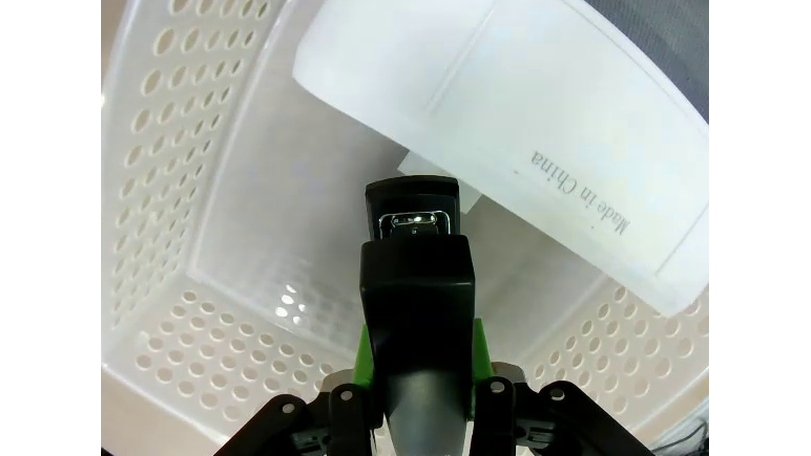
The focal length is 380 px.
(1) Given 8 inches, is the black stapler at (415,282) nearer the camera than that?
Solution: Yes.
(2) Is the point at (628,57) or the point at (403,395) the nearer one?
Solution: The closer one is the point at (628,57).
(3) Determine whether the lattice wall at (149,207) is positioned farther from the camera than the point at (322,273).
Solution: No.
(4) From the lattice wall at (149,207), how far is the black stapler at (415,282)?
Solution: Somewhere around 4.2 inches.
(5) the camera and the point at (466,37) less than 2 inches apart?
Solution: No.
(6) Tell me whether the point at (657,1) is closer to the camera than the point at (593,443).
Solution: No.
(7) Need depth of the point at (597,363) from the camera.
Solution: About 5.9 inches.
